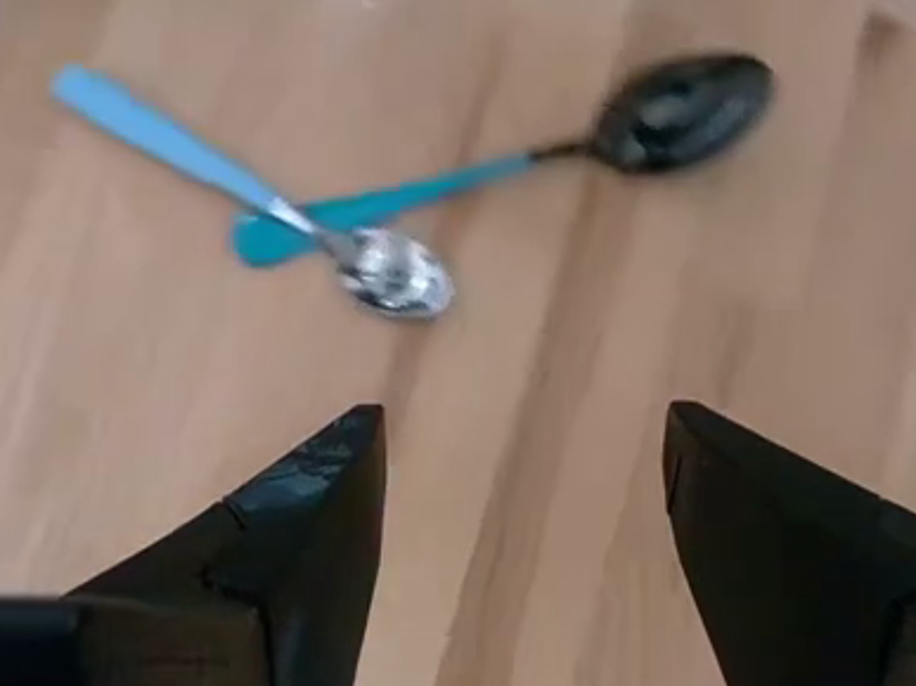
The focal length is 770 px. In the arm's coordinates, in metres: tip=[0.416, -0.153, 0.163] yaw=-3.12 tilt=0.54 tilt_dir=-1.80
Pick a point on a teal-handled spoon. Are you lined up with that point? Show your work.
Teal-handled spoon: at (389, 209)
Going straight down, the gripper lands at: (408, 447)
Gap right in the image: about -0.007 m
Gap up in the image: about 0.086 m
Image right, in the arm's axes = (cos(yaw), sin(yaw)) = (cos(-3.12), sin(-3.12)) = (-1.000, -0.022)
Image up, in the arm's axes = (-sin(yaw), cos(yaw)) = (0.022, -1.000)
Move = gap right * image right + gap up * image up = -0.007 * (-1.000, -0.022) + 0.086 * (0.022, -1.000) = (0.009, -0.086) m
New position = tip + move = (0.416, -0.153) + (0.009, -0.086) = (0.425, -0.239) m
Length of the move = sqrt(0.009^2 + (-0.086)^2) = 0.086 m
Lined up (within 0.02 m)? 0.086 >= 0.02, so no
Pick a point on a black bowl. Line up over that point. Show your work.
Black bowl: at (687, 109)
Going straight down, the gripper lands at: (408, 447)
Gap right in the image: about 0.098 m
Gap up in the image: about 0.119 m
Image right, in the arm's axes = (cos(yaw), sin(yaw)) = (cos(-3.12), sin(-3.12)) = (-1.000, -0.022)
Image up, in the arm's axes = (-sin(yaw), cos(yaw)) = (0.022, -1.000)
Move = gap right * image right + gap up * image up = 0.098 * (-1.000, -0.022) + 0.119 * (0.022, -1.000) = (-0.095, -0.121) m
New position = tip + move = (0.416, -0.153) + (-0.095, -0.121) = (0.321, -0.274) m
Length of the move = sqrt((-0.095)^2 + (-0.121)^2) = 0.154 m
Lined up already (within 0.02 m)? 0.154 >= 0.02, so no
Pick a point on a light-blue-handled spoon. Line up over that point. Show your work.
Light-blue-handled spoon: at (192, 147)
Going straight down, the gripper lands at: (408, 447)
Gap right in the image: about -0.078 m
Gap up in the image: about 0.107 m
Image right, in the arm's axes = (cos(yaw), sin(yaw)) = (cos(-3.12), sin(-3.12)) = (-1.000, -0.022)
Image up, in the arm's axes = (-sin(yaw), cos(yaw)) = (0.022, -1.000)
Move = gap right * image right + gap up * image up = -0.078 * (-1.000, -0.022) + 0.107 * (0.022, -1.000) = (0.080, -0.105) m
New position = tip + move = (0.416, -0.153) + (0.080, -0.105) = (0.496, -0.258) m
Length of the move = sqrt(0.080^2 + (-0.105)^2) = 0.132 m
Lined up already (within 0.02 m)? 0.132 >= 0.02, so no
